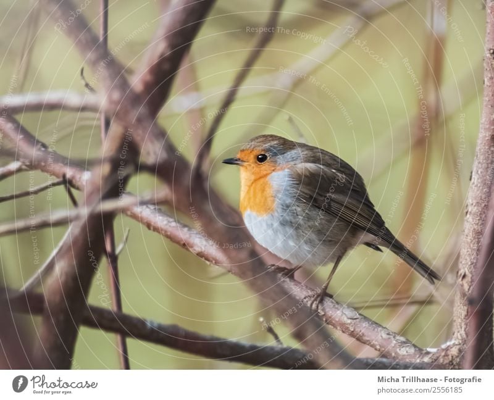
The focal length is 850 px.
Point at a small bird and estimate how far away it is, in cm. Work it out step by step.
Location: (310, 207)
Opposite edges: (236, 157), (432, 283)
Span in the image = √((432 − 236)² + (283 − 157)²) = 233 px
Real span ≈ 12.5 cm
Distance from the camera = focal length × real span / span in the image = 850 × 12.5 / 233 = 45.6 cm
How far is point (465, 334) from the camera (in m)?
0.448
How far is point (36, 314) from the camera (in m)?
0.409
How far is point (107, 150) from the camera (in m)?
0.419
